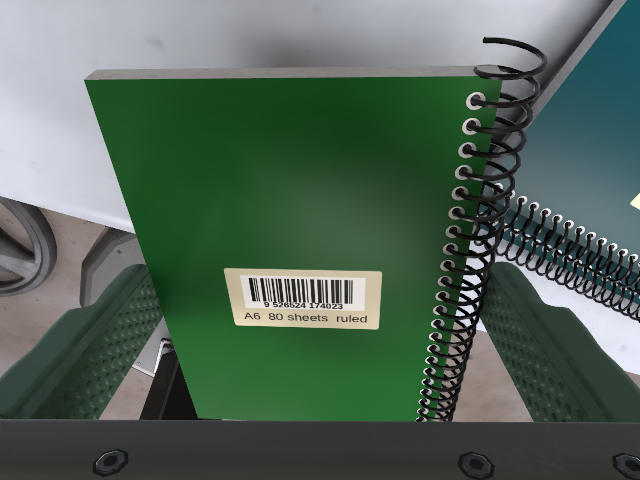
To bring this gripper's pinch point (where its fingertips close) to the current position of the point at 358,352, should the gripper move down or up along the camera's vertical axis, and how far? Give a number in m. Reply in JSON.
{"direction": "down", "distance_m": 0.023}

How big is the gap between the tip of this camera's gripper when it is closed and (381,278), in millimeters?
24

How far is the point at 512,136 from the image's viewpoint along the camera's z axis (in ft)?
0.619

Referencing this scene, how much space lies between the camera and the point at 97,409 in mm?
120

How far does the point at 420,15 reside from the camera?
0.176 m

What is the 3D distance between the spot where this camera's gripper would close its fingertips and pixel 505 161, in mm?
90

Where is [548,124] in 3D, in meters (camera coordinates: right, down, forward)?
(0.085, -0.043, 0.181)

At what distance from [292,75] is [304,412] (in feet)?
0.451

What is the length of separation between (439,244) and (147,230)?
0.086 m

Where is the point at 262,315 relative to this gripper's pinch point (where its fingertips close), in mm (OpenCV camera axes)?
(-19, 9, 0)

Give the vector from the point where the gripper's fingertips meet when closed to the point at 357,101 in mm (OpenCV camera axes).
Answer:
(9, -49, -48)

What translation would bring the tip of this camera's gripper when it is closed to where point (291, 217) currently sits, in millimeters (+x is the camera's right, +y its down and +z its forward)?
(-8, -23, -26)

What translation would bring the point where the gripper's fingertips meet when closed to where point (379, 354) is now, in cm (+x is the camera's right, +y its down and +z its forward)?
(2.2, 2.4, 0.9)

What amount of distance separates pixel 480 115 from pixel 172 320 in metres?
0.118

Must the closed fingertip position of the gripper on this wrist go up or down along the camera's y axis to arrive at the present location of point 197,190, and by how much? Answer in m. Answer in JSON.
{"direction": "up", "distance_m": 0.030}

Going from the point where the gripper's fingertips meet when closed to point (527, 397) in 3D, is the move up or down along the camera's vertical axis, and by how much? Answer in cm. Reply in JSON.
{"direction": "down", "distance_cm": 2.3}

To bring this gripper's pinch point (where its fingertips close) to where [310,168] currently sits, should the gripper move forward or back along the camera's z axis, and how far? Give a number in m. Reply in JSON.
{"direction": "back", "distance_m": 0.036}

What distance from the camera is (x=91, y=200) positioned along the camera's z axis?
23.1 cm

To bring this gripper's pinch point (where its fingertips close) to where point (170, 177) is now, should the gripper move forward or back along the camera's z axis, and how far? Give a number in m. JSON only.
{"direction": "back", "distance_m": 0.031}

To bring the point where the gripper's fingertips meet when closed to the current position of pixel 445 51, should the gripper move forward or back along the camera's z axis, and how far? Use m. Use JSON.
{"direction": "forward", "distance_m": 0.021}
